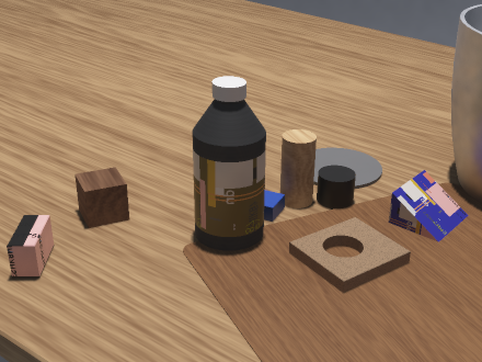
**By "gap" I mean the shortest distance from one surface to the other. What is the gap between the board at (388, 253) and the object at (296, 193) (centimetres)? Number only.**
6.1

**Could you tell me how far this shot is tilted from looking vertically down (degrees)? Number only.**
63

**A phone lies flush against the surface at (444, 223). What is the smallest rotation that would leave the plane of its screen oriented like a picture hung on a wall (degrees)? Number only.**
59

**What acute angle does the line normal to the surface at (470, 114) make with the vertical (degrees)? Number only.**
83

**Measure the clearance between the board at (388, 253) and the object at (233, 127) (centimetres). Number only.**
3.4

